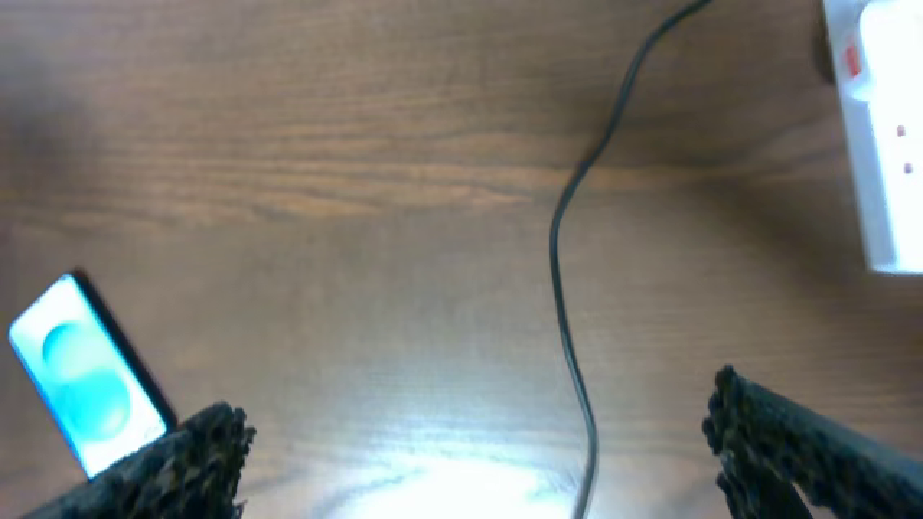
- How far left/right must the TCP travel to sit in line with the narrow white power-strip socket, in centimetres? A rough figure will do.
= right 22
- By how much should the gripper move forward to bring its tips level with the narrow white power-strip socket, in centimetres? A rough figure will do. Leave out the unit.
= 21
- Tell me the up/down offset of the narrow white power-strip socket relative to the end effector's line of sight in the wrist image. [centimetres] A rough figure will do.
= up 8
